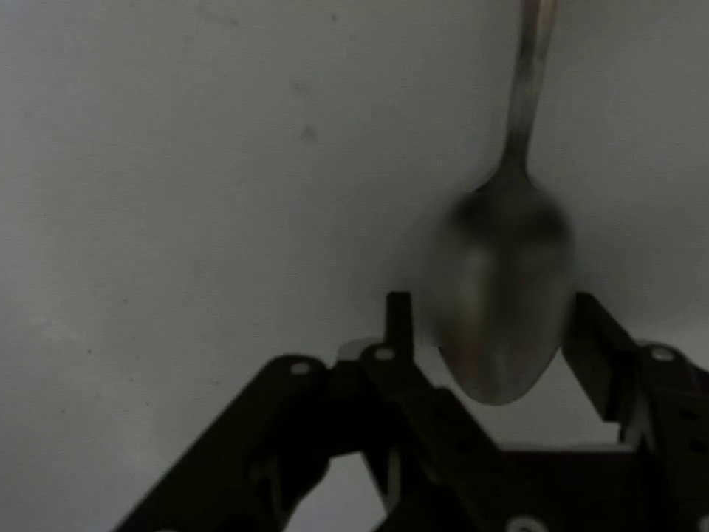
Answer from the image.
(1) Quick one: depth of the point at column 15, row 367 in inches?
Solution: 7.8 in.
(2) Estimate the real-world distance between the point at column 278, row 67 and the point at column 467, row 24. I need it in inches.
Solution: 2.0 in.
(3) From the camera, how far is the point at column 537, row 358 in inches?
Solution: 6.0 in.
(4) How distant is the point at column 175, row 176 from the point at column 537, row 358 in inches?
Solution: 4.7 in.
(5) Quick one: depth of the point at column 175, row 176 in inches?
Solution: 6.5 in.
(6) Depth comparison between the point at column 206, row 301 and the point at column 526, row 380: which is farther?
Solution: The point at column 206, row 301.
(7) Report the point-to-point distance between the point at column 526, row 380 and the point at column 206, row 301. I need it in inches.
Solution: 4.1 in.
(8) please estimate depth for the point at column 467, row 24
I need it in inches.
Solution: 5.5 in.
